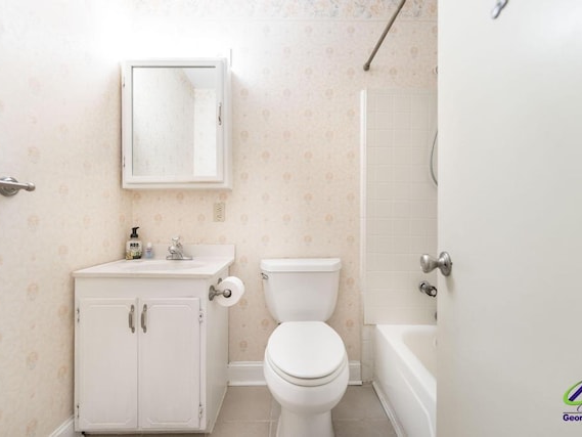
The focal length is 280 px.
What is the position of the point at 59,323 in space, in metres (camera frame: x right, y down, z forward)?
(-0.95, 0.43, 1.17)

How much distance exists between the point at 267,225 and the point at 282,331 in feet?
2.02

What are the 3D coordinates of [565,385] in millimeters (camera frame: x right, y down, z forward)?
(381, 232, 380)

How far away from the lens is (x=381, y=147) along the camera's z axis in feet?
5.35

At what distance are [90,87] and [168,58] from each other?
431mm

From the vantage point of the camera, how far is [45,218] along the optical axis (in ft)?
3.69

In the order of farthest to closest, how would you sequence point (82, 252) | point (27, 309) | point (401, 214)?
1. point (401, 214)
2. point (82, 252)
3. point (27, 309)

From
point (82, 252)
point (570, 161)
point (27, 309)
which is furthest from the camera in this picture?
point (82, 252)

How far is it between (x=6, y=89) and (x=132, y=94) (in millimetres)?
661

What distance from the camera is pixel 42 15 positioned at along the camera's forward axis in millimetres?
1108

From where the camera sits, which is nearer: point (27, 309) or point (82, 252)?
point (27, 309)

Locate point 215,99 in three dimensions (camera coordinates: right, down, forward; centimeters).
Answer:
(-42, -66, 158)

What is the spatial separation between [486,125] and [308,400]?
100 cm

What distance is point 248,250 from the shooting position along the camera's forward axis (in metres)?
1.69

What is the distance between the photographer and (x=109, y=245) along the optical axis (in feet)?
4.98

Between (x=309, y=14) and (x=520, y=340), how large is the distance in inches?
75.6

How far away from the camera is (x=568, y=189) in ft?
1.23

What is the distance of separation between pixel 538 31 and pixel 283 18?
1.63 m

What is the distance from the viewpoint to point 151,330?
1.20 meters

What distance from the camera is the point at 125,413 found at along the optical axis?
1.20 meters

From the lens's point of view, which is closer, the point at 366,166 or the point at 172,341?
the point at 172,341

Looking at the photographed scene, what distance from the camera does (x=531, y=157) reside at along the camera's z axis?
44 centimetres

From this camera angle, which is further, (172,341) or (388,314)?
(388,314)
